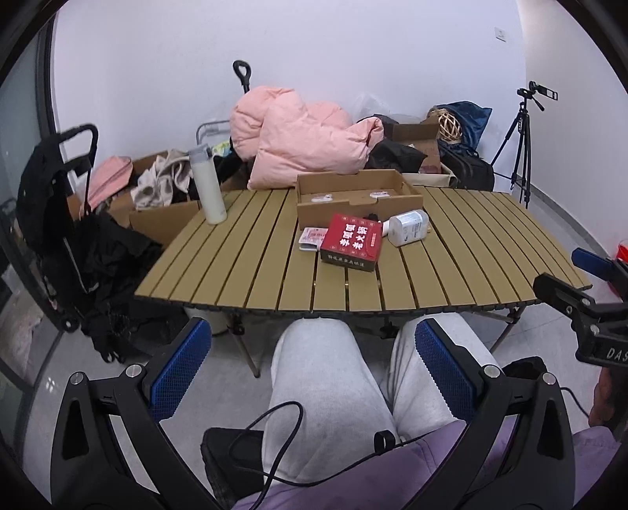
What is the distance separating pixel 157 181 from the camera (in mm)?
783

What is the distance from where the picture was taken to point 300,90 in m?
1.044

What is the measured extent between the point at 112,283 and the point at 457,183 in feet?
4.361

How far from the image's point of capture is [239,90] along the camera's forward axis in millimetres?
1043

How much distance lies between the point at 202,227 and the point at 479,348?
707 millimetres

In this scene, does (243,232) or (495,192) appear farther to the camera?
(495,192)

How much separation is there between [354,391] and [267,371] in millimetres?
603

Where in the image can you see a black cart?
(63, 220)

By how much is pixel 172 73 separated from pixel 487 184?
1.792 meters

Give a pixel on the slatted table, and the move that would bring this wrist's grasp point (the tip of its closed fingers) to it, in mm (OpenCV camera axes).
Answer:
[251, 259], offset (-129, -14, 377)

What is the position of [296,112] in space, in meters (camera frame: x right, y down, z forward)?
(-0.054, -0.480, 0.748)

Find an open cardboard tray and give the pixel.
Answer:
(357, 198)

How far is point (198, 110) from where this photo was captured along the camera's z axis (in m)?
1.095

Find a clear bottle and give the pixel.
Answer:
(406,228)

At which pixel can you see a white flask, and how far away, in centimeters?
[208,184], 58.4 centimeters

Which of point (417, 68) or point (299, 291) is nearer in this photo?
point (299, 291)

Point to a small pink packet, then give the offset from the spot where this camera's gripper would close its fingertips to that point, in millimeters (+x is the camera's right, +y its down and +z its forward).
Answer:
[312, 239], offset (2, -58, 388)

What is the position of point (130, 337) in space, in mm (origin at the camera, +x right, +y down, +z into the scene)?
(-632, 307, 622)

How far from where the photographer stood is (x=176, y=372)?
0.071m

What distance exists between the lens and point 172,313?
77.4 centimetres

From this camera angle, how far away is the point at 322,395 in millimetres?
259

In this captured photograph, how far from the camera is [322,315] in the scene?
1.262 ft

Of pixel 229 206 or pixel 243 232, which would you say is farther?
pixel 229 206
